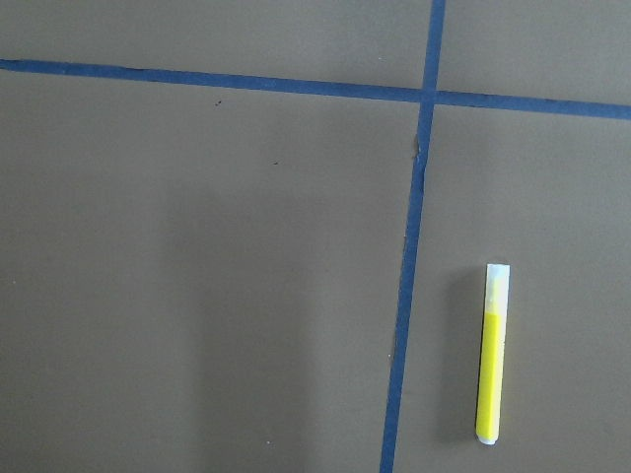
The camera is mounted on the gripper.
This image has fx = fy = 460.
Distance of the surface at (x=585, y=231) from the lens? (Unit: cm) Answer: Approximately 33.6 centimetres.
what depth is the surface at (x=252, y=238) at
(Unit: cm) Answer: Roughly 35.5 centimetres.
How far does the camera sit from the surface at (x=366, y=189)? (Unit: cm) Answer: About 34.7 centimetres from the camera.
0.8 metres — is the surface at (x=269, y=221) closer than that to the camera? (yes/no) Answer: yes
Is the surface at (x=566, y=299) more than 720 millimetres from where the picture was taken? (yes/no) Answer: no
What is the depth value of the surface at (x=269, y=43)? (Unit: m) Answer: It's 0.350 metres away.
